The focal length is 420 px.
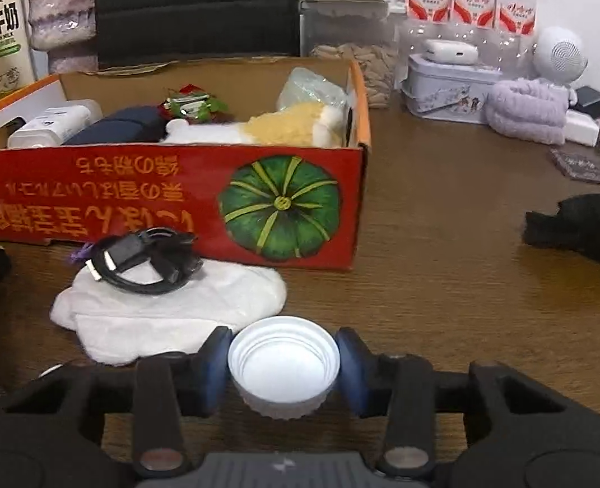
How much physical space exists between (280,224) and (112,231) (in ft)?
0.316

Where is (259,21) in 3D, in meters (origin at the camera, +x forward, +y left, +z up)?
(0.417, 0.043, 0.246)

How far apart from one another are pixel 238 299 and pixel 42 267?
13.0cm

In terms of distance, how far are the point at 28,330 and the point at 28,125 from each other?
232 mm

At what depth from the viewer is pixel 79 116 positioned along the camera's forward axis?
335mm

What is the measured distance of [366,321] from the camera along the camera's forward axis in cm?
19.1

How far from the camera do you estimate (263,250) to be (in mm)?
213

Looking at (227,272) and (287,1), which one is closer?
(227,272)

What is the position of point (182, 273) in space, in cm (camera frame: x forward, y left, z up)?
(19.3, 5.6, -1.4)

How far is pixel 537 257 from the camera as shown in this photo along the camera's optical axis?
23.0 centimetres

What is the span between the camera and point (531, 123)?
379mm

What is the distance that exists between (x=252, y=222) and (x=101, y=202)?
8.4cm

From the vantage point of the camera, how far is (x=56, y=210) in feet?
0.694

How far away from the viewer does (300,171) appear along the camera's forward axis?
0.185 metres

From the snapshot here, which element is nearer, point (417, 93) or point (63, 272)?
point (63, 272)

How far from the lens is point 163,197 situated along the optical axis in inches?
7.86

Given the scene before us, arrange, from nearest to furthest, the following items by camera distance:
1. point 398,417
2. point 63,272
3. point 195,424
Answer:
point 398,417
point 195,424
point 63,272
